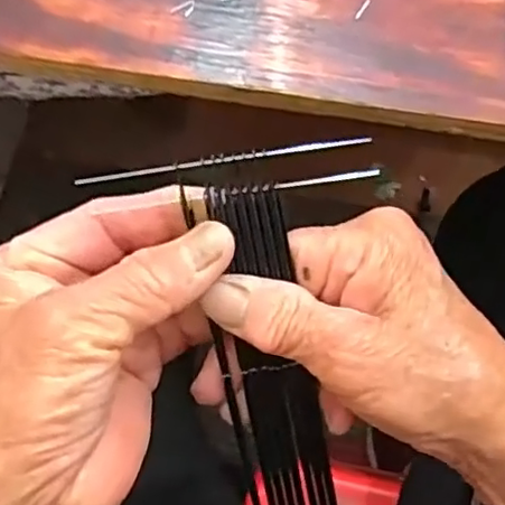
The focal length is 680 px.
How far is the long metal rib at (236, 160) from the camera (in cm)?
22.1
